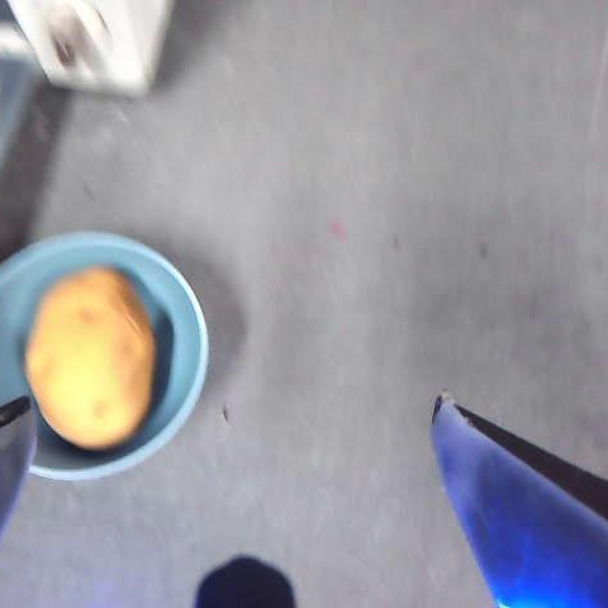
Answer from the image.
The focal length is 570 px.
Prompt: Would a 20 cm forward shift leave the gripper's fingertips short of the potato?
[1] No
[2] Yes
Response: 1

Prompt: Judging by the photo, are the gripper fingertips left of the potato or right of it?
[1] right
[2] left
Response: 1

